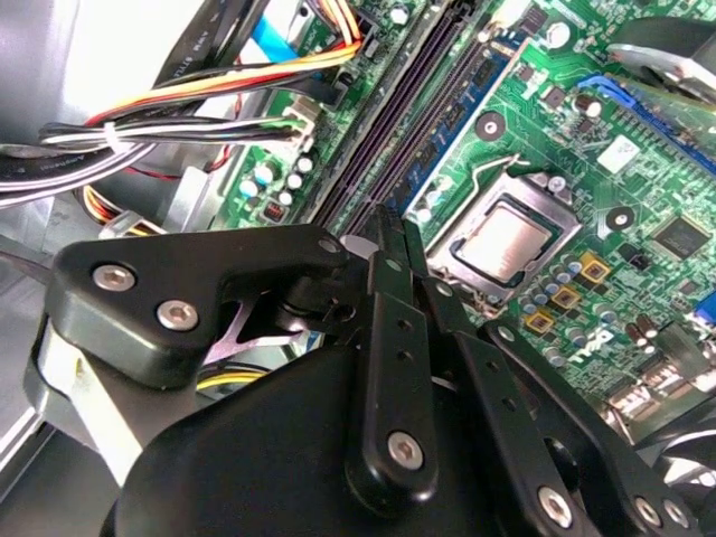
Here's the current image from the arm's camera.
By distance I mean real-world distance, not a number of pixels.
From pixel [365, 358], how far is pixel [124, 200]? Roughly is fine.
roughly 19 cm
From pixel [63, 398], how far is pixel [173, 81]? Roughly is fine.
roughly 9 cm
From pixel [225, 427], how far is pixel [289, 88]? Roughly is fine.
roughly 11 cm
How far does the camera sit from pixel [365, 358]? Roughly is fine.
roughly 8 cm
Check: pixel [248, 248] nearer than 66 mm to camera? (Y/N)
N
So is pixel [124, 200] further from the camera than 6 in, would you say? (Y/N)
Y
